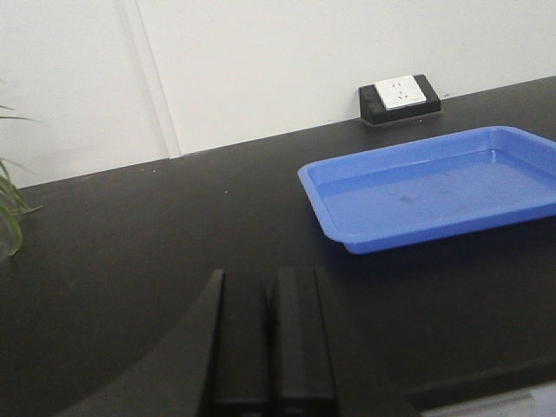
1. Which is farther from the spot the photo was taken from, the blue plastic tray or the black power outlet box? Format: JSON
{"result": "black power outlet box"}
